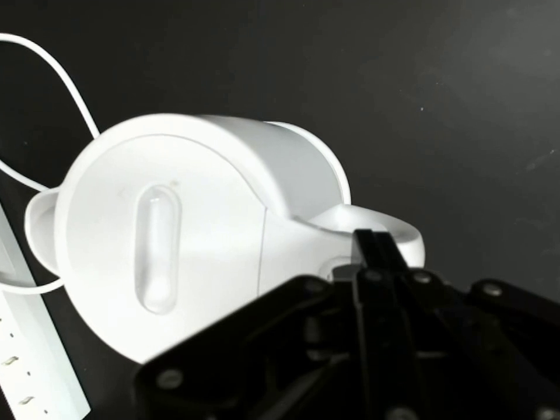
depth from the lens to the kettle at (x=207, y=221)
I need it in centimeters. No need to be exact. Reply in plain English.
From the viewpoint of this photo, the kettle at (x=207, y=221) is 19cm away.

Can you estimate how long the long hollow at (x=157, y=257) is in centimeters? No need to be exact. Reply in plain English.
Measured end to end, the long hollow at (x=157, y=257) is approximately 6cm.

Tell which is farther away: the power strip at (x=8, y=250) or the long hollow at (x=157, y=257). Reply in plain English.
Checking the power strip at (x=8, y=250) against the long hollow at (x=157, y=257), the farther from the camera turns out to be the power strip.

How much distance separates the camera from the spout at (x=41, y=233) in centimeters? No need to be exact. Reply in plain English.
The spout at (x=41, y=233) appears at a camera distance of 22cm.

